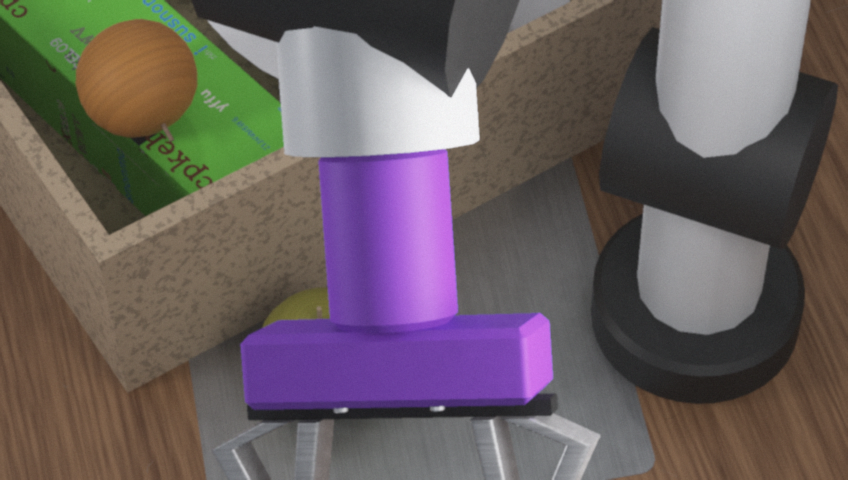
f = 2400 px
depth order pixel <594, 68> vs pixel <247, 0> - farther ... pixel <594, 68>
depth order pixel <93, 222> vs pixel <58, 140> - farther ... pixel <58, 140>
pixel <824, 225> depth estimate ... 134 cm
